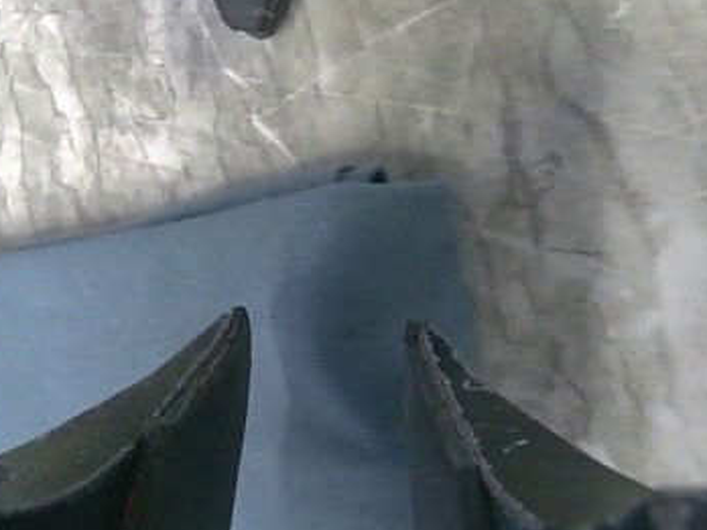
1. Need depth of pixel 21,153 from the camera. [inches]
Around 9.0 inches
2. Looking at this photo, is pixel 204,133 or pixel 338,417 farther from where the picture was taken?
Pixel 204,133
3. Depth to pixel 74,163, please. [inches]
Around 8.7 inches
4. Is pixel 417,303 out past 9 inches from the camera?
No
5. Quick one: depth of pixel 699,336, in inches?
Around 6.0 inches
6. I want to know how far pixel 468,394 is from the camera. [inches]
Around 4.1 inches
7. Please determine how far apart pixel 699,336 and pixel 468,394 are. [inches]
Around 2.8 inches
